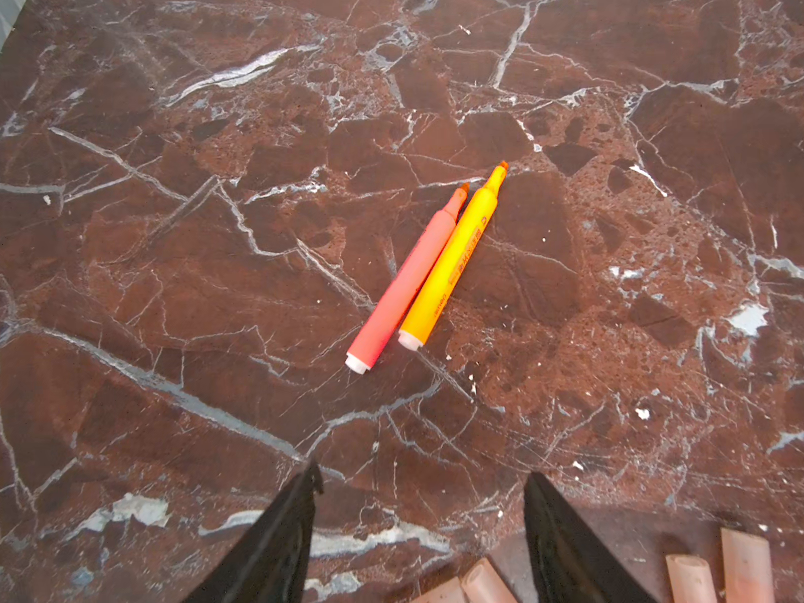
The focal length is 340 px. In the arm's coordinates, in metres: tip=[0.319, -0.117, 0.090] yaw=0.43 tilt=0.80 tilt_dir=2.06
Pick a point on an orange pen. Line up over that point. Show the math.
Orange pen: at (375, 333)
Going straight down, the gripper lands at: (426, 464)
Offset right in the image ≈ -0.026 m
Offset up in the image ≈ 0.061 m
Image right, in the arm's axes = (cos(yaw), sin(yaw)) = (cos(0.43), sin(0.43)) = (0.909, 0.417)
Image up, in the arm's axes = (-sin(yaw), cos(yaw)) = (-0.417, 0.909)
Move = offset right * image right + offset up * image up = -0.026 * (0.909, 0.417) + 0.061 * (-0.417, 0.909) = (-0.049, 0.045) m
New position = tip + move = (0.319, -0.117) + (-0.049, 0.045) = (0.270, -0.072) m
Length of the move = sqrt((-0.049)^2 + 0.045^2) = 0.067 m
Already lined up (within 0.02 m)? 0.067 >= 0.02, so no
